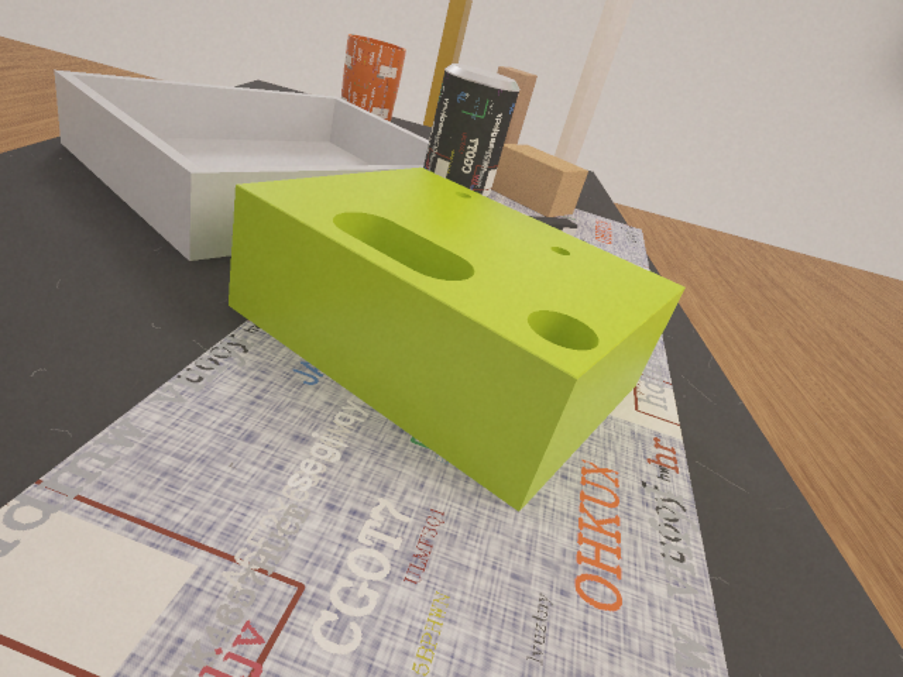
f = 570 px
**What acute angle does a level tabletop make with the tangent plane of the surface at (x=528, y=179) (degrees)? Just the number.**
90

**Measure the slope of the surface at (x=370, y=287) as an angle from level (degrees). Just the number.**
90

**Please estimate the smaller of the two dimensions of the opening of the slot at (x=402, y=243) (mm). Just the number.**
35

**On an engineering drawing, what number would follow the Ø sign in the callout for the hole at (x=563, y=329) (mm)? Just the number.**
30

